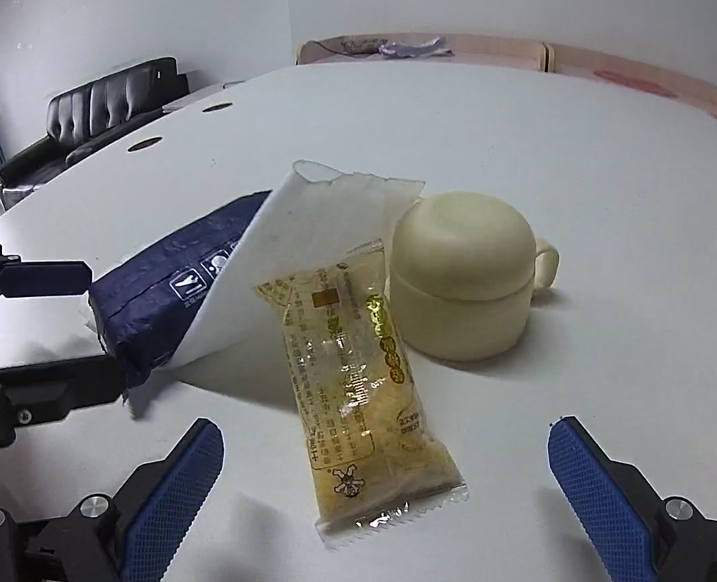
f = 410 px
What distance is the surface at (424, 55) from the camera at? Answer in a sentence.
=> The camera depth at the surface at (424, 55) is 1.198m.
Looking at this photo, what's the depth of the surface at (571, 266)? Answer in a sentence.
=> The camera depth at the surface at (571, 266) is 0.211m.
Seen from the camera, which is farther off, the surface at (143, 227) or the surface at (540, 372)? Answer in a sentence.
=> Checking the surface at (143, 227) against the surface at (540, 372), the farther from the camera turns out to be the surface at (143, 227).
Please report the distance between the lens and the surface at (192, 127). Answer in a sentence.
=> In this image, the depth of the surface at (192, 127) is roughly 0.567m.
Is distance camera to the surface at (119, 543) smaller than 0.12m?
=> yep
The surface at (593, 302) is how far from the camera? Answer in a sentence.
=> The estimated depth of the surface at (593, 302) from the camera is 0.185m.
